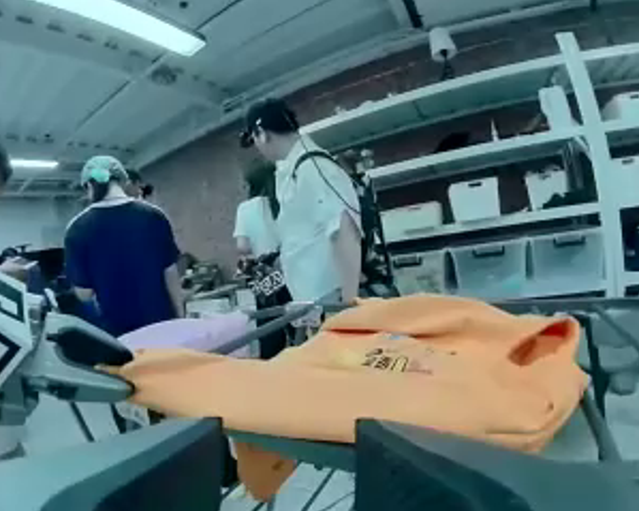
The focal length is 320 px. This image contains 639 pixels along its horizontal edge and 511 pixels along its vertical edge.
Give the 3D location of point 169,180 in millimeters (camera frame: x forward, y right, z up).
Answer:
(3732, -1852, 951)

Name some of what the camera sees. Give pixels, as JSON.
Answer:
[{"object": "sweatshirt", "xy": [385, 379]}]

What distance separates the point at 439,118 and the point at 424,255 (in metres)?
1.174

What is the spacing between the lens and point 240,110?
10.093 ft

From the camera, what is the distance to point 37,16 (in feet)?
4.599

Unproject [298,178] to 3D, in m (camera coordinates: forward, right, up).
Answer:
(1.157, -0.075, 0.280)

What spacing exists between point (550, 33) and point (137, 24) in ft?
9.289

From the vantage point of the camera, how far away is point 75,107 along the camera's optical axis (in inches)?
104.84

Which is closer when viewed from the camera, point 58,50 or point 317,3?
point 58,50

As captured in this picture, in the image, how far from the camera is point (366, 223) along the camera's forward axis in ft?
4.075

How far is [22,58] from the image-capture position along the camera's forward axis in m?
1.698

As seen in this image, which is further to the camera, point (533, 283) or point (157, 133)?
point (157, 133)

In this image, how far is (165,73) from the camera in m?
2.116

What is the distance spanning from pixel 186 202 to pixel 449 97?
2976mm

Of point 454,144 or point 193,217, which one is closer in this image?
point 454,144

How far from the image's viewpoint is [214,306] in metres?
2.640

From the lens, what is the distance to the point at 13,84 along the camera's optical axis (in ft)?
6.292

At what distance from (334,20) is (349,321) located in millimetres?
2819
